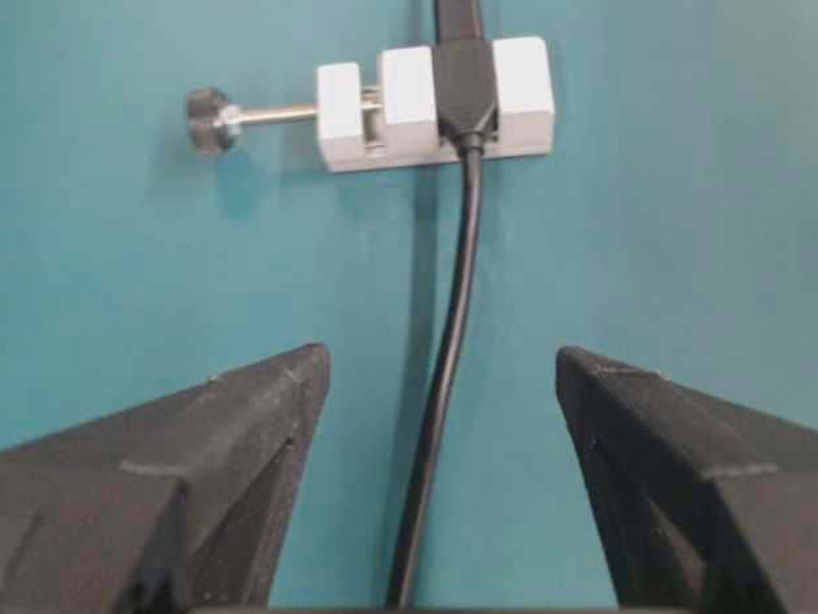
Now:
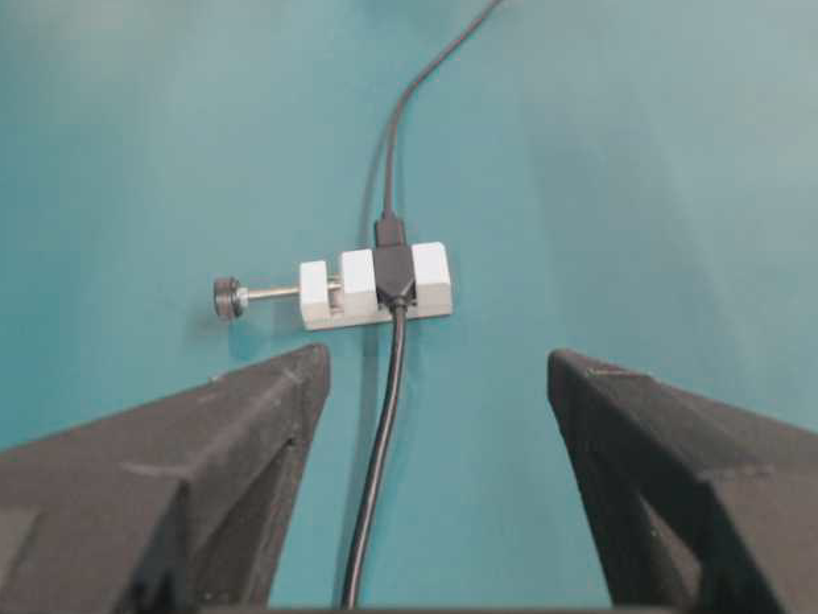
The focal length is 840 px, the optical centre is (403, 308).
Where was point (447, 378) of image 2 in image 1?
[542, 259]
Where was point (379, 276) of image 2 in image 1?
[442, 97]
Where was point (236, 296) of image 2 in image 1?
[221, 120]
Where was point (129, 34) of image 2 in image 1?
out of view
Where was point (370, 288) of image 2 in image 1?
[427, 117]
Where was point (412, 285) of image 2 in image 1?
[493, 114]
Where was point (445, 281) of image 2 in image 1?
[544, 108]
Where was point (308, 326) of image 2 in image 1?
[331, 168]
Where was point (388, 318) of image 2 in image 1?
[454, 160]
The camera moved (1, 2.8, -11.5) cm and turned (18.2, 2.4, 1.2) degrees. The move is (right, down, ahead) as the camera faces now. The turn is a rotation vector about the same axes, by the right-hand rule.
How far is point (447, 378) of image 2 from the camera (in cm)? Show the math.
Match in image 1: (542, 259)
Lens distortion: small
Without the rotation = (542, 259) rotated by (-18.2, -2.4, -1.2) degrees = (511, 528)
Parallax in y = 528 − 378 = 150 px
Pixels from centre = 528 − 308 = 220 px
Depth = (focal length × move down − pixels from centre × move ahead) / parallax = (840 × 2.8 − 220 × (-11.5)) / 150 = (2352 − (-2530)) / 150 = 4882 / 150 = 32.5 cm
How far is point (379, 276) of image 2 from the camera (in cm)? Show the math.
Match in image 1: (442, 97)
Lens distortion: small
Without the rotation = (442, 97) rotated by (-18.2, -2.4, -1.2) degrees = (404, 368)
Parallax in y = 368 − 276 = 92 px
Pixels from centre = 368 − 308 = 60 px
Depth = (focal length × move down − pixels from centre × move ahead) / parallax = (840 × 2.8 − 60 × (-11.5)) / 92 = (2352 − (-690)) / 92 = 3042 / 92 = 33.1 cm
